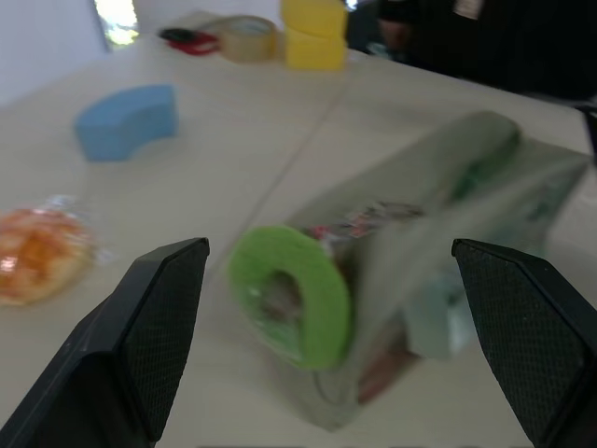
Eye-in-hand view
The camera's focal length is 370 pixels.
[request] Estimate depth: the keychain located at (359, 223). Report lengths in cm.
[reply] 19.3 cm
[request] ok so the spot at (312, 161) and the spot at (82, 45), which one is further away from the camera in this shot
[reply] the spot at (82, 45)
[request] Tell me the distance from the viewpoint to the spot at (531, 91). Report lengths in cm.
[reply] 78.4 cm
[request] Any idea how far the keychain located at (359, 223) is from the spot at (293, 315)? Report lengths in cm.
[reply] 5.9 cm
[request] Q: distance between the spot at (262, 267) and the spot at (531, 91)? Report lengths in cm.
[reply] 84.1 cm
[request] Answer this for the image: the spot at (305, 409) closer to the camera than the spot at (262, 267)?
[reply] no
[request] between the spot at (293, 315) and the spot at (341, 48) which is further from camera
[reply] the spot at (341, 48)
